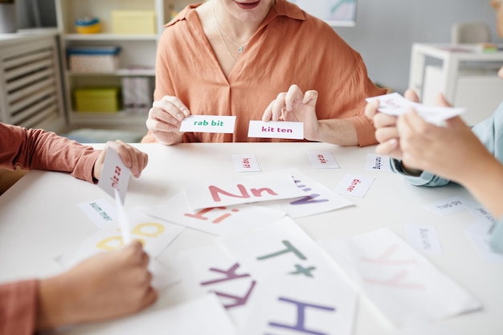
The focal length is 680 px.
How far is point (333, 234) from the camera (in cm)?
121.9
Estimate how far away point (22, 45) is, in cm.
303.9
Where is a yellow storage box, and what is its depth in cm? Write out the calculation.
Location: (97, 100)
Opposite edges: (75, 100), (120, 100)
Size in the image = 120 - 75 = 45 px
Physical size ~ 24.0 cm
Distance = focal length * physical size / size in the image = 680 * 24.0 / 45 = 362.7 cm
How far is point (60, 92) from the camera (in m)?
3.61
